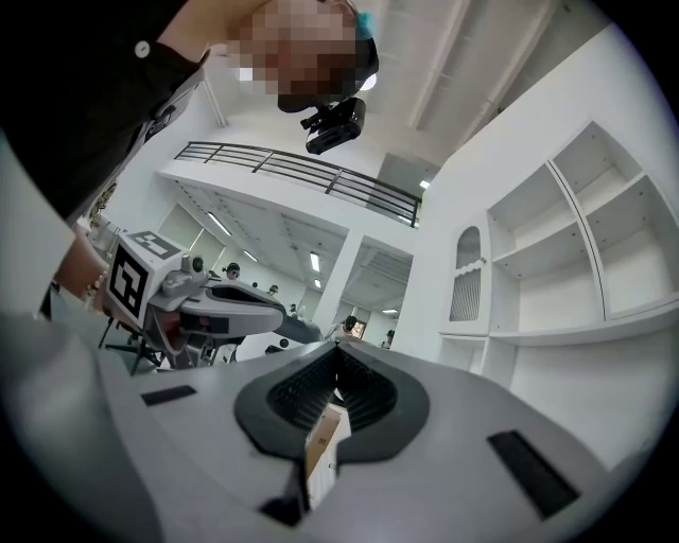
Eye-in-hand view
How far apart are the arched cabinet door located at (465,279) and pixel (365,203) in real space, point to point? Reply in plain English.
Answer:
Roughly 2.36 metres in a straight line.
Of the arched cabinet door located at (465,279) and pixel (296,283), which one is farther from the camera? Reply in plain English.
Answer:
Pixel (296,283) is farther.
How far does pixel (299,228) lie from the point of view of this shot? Reply in plain English.
Answer:
That's 3.17 metres.
